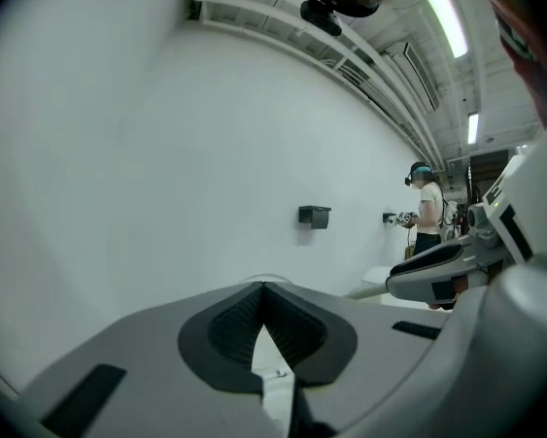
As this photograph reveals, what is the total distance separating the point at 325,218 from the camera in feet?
2.794

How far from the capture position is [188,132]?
1.990 feet

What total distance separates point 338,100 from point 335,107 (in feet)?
0.475

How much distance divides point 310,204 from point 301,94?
879 mm

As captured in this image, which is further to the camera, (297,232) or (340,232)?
(340,232)

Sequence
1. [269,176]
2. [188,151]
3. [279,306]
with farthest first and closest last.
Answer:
[269,176] > [188,151] > [279,306]

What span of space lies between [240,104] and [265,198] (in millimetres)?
596

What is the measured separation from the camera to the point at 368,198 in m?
1.239

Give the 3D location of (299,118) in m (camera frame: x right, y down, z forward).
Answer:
(0.192, -0.710, 0.906)

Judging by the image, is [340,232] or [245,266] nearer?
[245,266]

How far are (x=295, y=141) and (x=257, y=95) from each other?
39.6 cm

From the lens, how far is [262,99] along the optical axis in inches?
30.70

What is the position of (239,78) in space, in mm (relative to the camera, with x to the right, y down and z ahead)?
(-215, -918, 705)

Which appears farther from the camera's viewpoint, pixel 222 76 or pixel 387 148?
pixel 387 148

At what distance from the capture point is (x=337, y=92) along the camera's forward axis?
1131 millimetres

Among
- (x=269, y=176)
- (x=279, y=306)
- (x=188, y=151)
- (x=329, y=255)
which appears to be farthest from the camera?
(x=329, y=255)

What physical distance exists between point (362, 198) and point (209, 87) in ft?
4.692

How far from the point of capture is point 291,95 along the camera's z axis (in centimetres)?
88.1

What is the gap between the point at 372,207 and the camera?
4.160 feet

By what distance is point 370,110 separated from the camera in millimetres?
1425

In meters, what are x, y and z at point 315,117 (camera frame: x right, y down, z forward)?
(0.331, -0.779, 0.972)

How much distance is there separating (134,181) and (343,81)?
6.580 feet

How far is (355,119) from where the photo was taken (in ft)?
4.012
